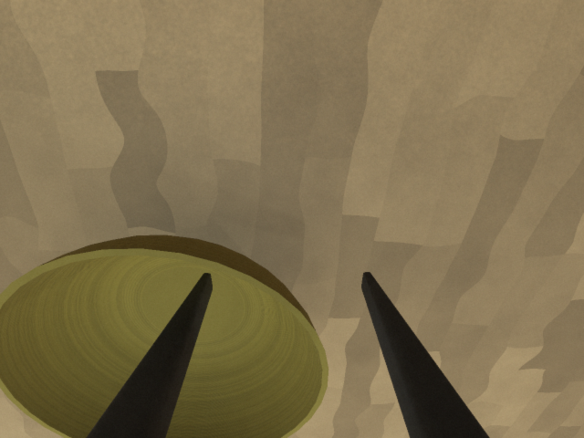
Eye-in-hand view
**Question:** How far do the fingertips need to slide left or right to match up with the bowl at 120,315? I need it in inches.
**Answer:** Left: 4.0 inches.

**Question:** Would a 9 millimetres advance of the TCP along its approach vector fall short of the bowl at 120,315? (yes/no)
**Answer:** Yes.

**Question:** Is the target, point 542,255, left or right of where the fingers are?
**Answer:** Right.

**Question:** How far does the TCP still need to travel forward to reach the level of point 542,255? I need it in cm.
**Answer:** Approximately 3.1 centimetres.

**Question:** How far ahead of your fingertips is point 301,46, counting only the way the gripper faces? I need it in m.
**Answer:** Approximately 0.029 metres.

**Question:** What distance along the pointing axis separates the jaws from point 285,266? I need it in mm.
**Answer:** Approximately 29 millimetres.

